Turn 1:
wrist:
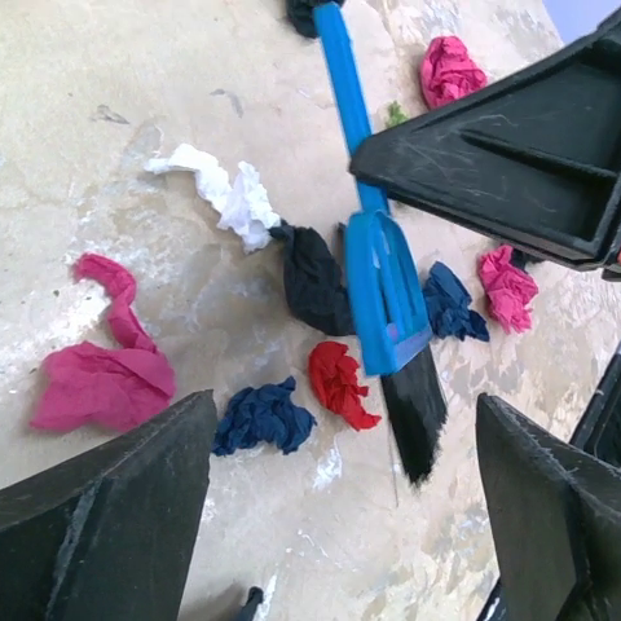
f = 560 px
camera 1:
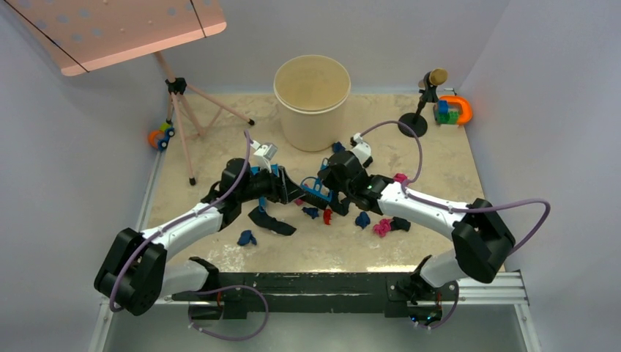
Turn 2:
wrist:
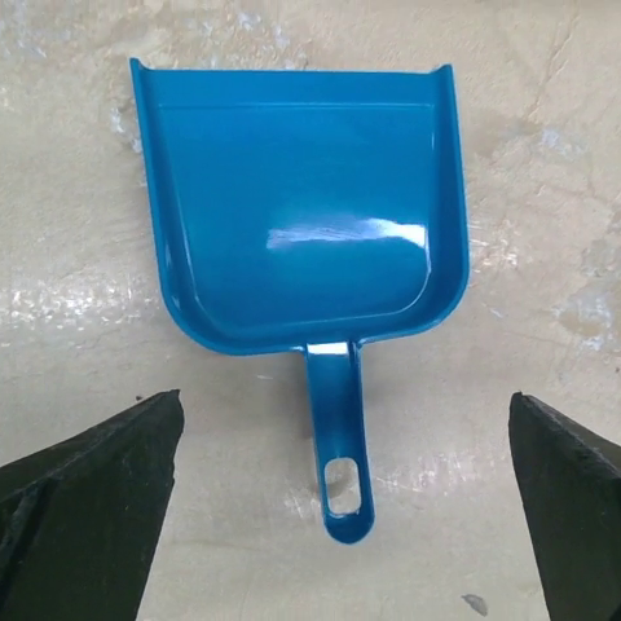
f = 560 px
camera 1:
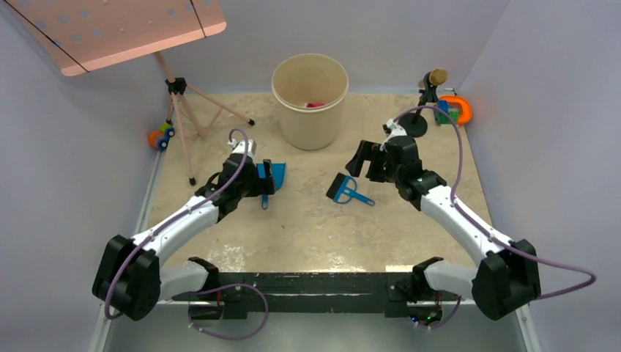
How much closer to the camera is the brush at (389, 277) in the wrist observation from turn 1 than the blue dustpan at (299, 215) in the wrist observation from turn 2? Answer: 61 millimetres
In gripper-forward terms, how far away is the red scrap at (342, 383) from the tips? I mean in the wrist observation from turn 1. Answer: about 88 millimetres
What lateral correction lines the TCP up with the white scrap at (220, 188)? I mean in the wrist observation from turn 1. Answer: left 70 millimetres
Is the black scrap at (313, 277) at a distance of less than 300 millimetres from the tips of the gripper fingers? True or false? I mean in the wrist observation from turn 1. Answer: true
